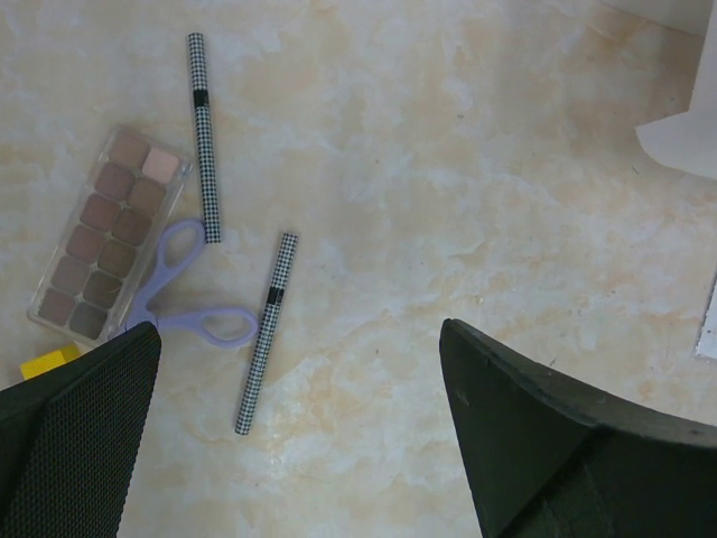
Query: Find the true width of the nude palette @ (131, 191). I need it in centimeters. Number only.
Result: 5.5
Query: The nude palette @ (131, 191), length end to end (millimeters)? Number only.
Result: 130
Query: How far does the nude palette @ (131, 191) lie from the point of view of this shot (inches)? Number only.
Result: 11.7
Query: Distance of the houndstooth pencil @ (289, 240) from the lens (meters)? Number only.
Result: 0.304
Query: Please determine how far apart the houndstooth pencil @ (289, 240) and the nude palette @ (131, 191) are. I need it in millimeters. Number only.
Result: 102
